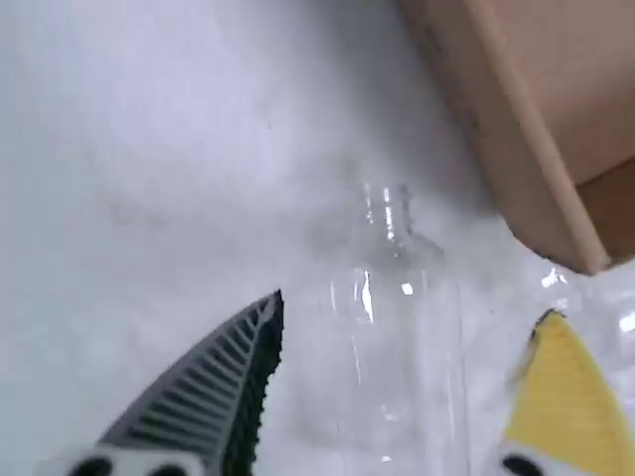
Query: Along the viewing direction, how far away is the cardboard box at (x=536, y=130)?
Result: about 9.0cm
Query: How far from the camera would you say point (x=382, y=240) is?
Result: about 14.8cm
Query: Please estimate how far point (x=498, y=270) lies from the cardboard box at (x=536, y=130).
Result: about 7.0cm
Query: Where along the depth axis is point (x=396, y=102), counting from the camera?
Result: about 13.8cm
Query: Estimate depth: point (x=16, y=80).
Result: about 13.9cm
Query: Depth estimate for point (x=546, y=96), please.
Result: about 13.3cm
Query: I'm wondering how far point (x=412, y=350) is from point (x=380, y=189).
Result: about 5.8cm
